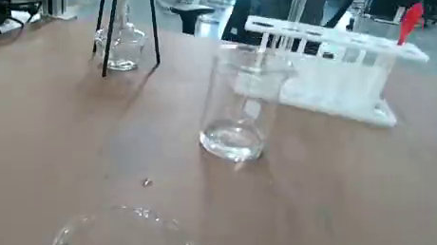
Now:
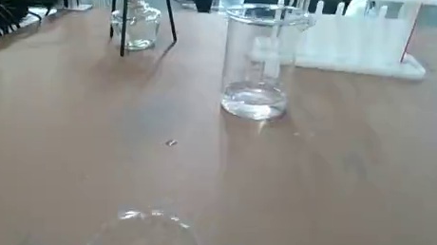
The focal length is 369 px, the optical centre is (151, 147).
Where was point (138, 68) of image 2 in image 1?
[119, 91]
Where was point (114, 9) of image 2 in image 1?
[99, 27]
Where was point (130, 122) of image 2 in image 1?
[107, 153]
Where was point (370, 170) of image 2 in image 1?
[339, 225]
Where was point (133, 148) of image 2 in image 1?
[108, 185]
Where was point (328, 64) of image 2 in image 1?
[306, 102]
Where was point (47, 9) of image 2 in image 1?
[30, 15]
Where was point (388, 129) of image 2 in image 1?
[358, 179]
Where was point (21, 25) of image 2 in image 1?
[1, 30]
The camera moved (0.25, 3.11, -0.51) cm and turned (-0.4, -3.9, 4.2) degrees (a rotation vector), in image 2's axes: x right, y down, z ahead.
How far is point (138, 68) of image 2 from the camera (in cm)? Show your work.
In image 1: (119, 91)
Lens distortion: small
Without the rotation = (119, 91) rotated by (0.4, 3.9, -4.2) degrees = (140, 90)
Disparity in y = 90 - 68 = 22 px
Pixels from centre = 90 - 147 = -57 px
Depth = (focal length * move down - pixels from centre * move ahead) / disparity = (369 * 3.11 - (-57) * (-0.51)) / 22 = (1147.59 - 29.07) / 22 = 1118.52 / 22 = 50.8 cm
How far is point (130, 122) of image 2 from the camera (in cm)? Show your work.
In image 1: (107, 153)
Lens distortion: small
Without the rotation = (107, 153) rotated by (0.4, 3.9, -4.2) degrees = (133, 153)
Disparity in y = 153 - 122 = 31 px
Pixels from centre = 153 - 147 = 6 px
Depth = (focal length * move down - pixels from centre * move ahead) / disparity = (369 * 3.11 - 6 * (-0.51)) / 31 = (1147.59 - (-3.06)) / 31 = 1150.65 / 31 = 37.1 cm
